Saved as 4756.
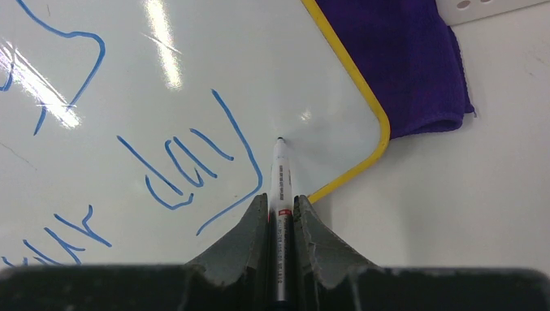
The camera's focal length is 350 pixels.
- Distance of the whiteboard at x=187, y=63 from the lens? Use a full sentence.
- From the look of it, the whiteboard at x=187, y=63 is 0.19 m from the camera.
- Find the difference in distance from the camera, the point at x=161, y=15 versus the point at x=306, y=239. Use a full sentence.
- Seen from the camera, the point at x=161, y=15 lies further off than the point at x=306, y=239 by about 0.08 m.
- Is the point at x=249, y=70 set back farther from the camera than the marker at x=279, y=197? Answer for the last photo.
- yes
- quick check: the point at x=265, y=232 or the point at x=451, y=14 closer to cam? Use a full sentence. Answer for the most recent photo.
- Looking at the point at x=265, y=232 and the point at x=451, y=14, what sits nearer the lens is the point at x=265, y=232.
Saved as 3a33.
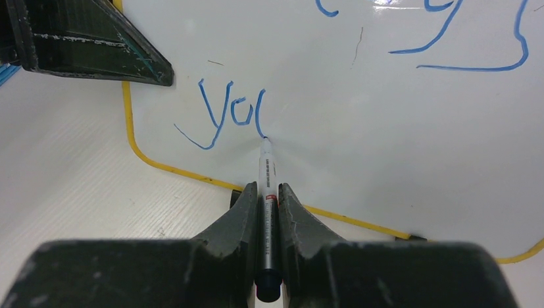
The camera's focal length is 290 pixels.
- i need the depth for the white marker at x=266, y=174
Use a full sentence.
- The white marker at x=266, y=174 lies at roughly 0.16 m from the camera.
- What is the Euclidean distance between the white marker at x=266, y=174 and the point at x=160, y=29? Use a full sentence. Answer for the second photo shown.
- Taking depth into account, the white marker at x=266, y=174 and the point at x=160, y=29 are 0.12 m apart.
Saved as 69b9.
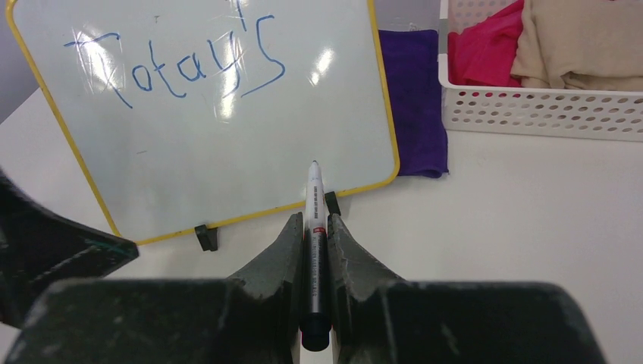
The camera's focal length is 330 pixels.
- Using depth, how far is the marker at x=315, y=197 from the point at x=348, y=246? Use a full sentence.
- The distance of the marker at x=315, y=197 from the point at x=348, y=246 is about 0.06 m.
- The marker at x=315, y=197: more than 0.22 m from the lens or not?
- no
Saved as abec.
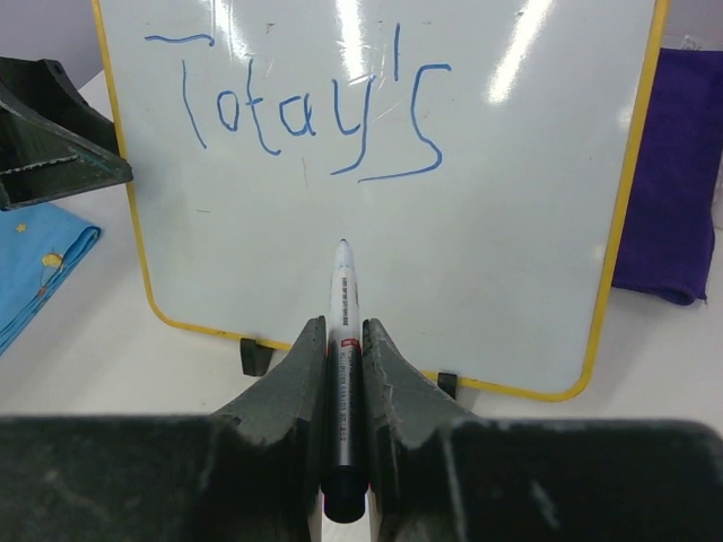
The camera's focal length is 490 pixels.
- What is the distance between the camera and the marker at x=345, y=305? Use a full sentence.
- From where the picture was taken, the marker at x=345, y=305 is about 0.16 m away.
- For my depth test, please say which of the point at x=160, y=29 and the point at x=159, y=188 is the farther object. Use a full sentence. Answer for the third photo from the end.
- Measured from the camera, the farther of the point at x=160, y=29 and the point at x=159, y=188 is the point at x=159, y=188.
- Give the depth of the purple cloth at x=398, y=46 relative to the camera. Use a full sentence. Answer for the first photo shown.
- The distance between the lens and the purple cloth at x=398, y=46 is 0.26 m.
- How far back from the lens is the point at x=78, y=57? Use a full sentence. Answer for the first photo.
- Looking through the camera, the point at x=78, y=57 is about 0.19 m away.
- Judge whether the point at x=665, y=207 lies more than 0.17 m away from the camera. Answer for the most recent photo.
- yes
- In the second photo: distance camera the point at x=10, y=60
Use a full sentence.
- The distance from the camera to the point at x=10, y=60 is 0.17 m.
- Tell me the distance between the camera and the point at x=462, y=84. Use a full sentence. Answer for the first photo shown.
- The point at x=462, y=84 is at a depth of 0.23 m.
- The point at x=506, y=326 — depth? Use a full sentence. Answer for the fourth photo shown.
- The distance between the camera and the point at x=506, y=326 comes out to 0.32 m.
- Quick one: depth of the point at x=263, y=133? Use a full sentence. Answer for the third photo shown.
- In camera coordinates, the point at x=263, y=133 has a depth of 0.36 m.
